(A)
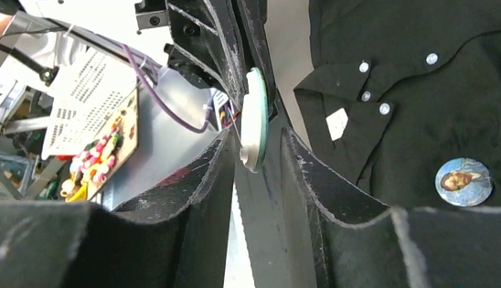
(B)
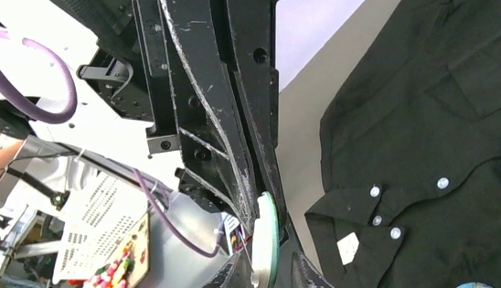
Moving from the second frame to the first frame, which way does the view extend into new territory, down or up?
down

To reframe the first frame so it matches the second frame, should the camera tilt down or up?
up

